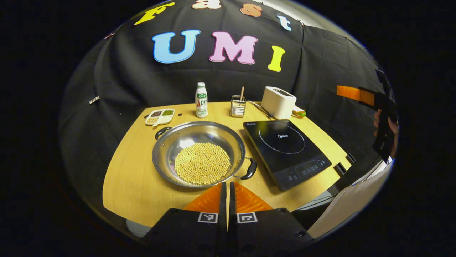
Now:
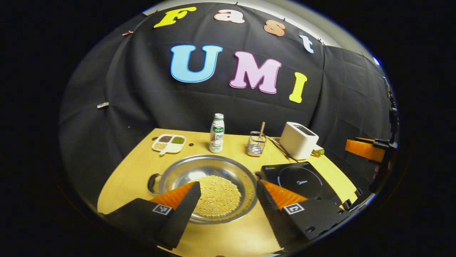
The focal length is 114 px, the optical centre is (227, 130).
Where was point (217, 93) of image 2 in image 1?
[198, 68]
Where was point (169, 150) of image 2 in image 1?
[160, 121]
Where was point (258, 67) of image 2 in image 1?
[235, 43]
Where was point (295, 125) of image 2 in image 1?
[274, 89]
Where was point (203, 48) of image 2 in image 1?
[182, 33]
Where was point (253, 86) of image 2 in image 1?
[231, 59]
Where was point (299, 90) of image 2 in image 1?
[277, 60]
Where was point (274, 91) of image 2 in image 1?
[252, 62]
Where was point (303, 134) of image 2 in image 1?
[281, 95]
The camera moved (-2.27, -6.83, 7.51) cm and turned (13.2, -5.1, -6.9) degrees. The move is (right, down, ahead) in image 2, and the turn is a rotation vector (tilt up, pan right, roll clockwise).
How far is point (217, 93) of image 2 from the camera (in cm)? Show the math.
Same point in image 1: (198, 68)
Lens distortion: too large to triangulate
Depth by eye ≈ 70.9 cm
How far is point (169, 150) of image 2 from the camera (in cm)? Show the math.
Same point in image 1: (160, 121)
Lens distortion: too large to triangulate
Depth by eye ≈ 47.7 cm
